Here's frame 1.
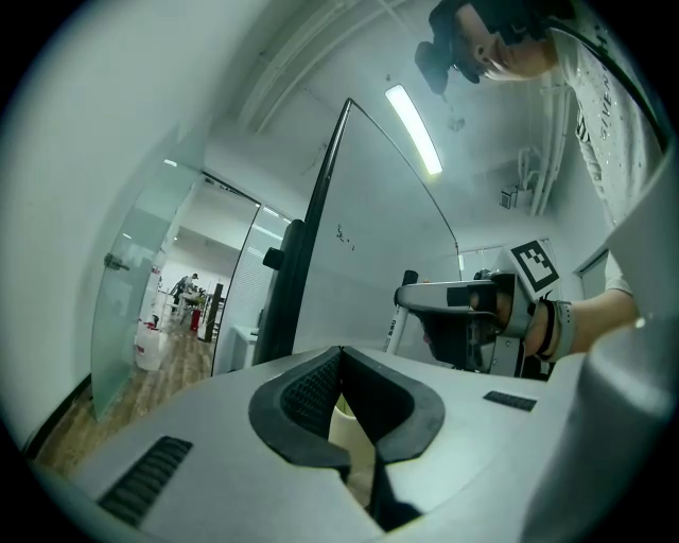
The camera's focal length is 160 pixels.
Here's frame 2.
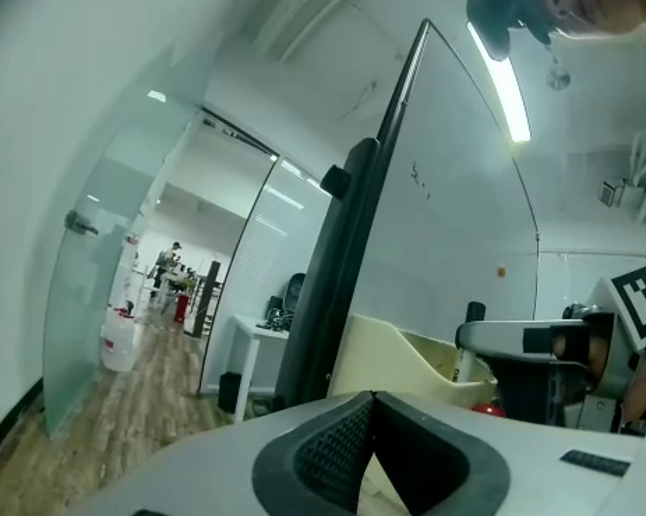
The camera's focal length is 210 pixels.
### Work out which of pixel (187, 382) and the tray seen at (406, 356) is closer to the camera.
the tray seen at (406, 356)

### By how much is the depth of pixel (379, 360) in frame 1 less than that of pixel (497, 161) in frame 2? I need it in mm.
379 mm

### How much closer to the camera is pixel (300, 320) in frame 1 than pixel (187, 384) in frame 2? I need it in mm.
1508 mm

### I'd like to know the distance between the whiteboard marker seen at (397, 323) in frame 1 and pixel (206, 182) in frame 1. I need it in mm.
3929 mm

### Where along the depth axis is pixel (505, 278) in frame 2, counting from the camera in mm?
442 mm

